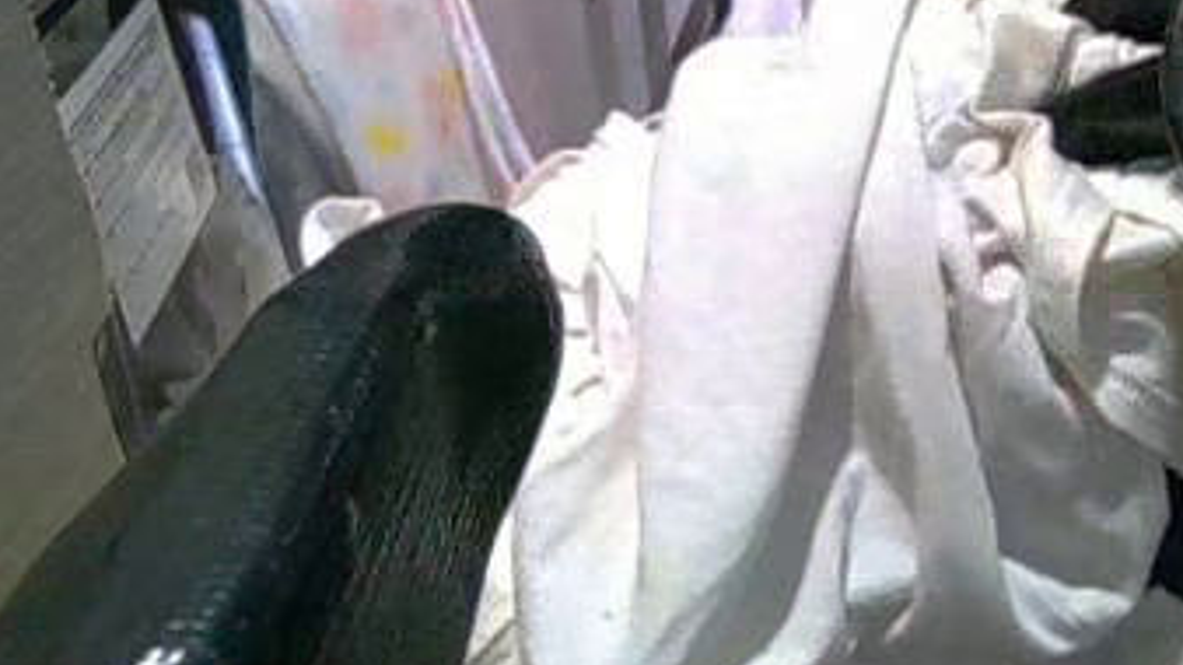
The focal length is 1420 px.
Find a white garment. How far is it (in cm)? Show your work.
Location: (894, 355)
Endpoints: (662, 131), (1098, 637)
Size in the image = √((1098 - 662)² + (637 - 131)²) = 668 px
Actual size ≈ 17.8 cm
Depth = focal length · actual size / size in the image = 1420 · 17.8 / 668 = 37.8 cm
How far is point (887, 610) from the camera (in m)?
0.353
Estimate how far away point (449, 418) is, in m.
0.084
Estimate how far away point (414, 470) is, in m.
0.077
